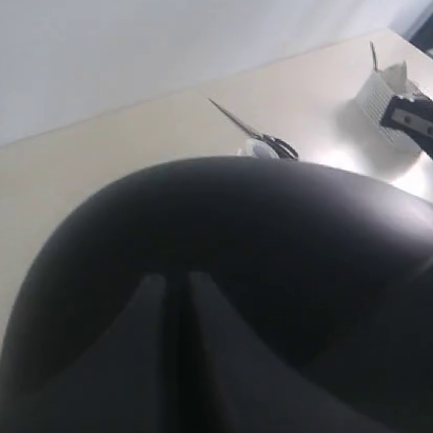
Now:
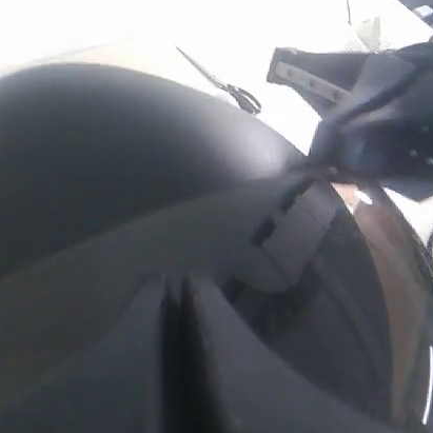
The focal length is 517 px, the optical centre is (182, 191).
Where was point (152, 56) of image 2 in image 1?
[187, 105]
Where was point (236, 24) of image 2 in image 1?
[263, 69]
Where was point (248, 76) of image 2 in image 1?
[281, 120]
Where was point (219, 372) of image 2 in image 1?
on the gripper
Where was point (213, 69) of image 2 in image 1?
[247, 115]
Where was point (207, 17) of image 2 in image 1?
[236, 63]
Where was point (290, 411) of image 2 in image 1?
on the gripper
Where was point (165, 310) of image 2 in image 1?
on the gripper
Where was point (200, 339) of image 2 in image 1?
on the gripper
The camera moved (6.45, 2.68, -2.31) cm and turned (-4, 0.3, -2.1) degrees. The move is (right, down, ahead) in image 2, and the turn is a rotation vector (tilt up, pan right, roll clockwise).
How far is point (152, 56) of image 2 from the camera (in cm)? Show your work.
Match in image 1: (187, 105)
Lens distortion: small
Corrected for the turn = (187, 105) rotated by (4, -0.3, 2.1) degrees = (188, 68)
Parallax in x = 188 - 152 = 36 px
Pixels from centre = 188 - 182 = 6 px
Depth = (focal length * move right - pixels from centre * move ahead) / parallax = (517 * 6.45 - 6 * (-2.31)) / 36 = (3334.65 - (-13.86)) / 36 = 3348.51 / 36 = 93.0 cm
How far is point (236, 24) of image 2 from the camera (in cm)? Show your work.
Match in image 1: (263, 69)
Lens distortion: small
Corrected for the turn = (263, 69) rotated by (4, -0.3, 2.1) degrees = (267, 33)
Parallax in x = 267 - 236 = 31 px
Pixels from centre = 267 - 182 = 85 px
Depth = (focal length * move right - pixels from centre * move ahead) / parallax = (517 * 6.45 - 85 * (-2.31)) / 31 = (3334.65 - (-196.35)) / 31 = 3531 / 31 = 113.9 cm
